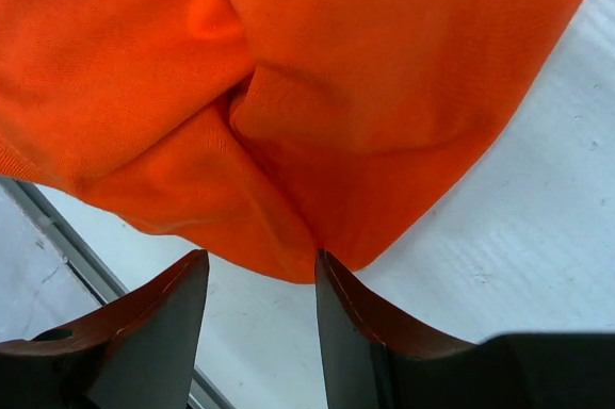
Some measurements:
The fabric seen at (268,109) sits 0.05 m from the gripper's fingertips.
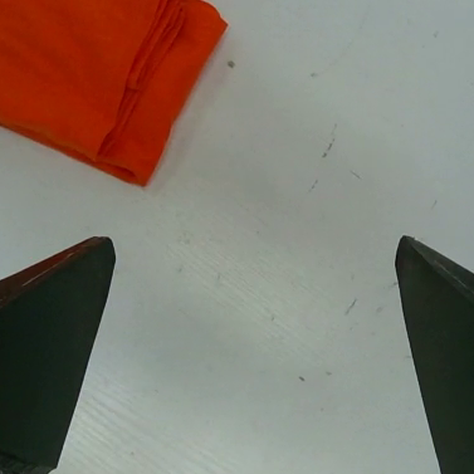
The fabric seen at (77,44) sits 0.30 m from the gripper's fingertips.
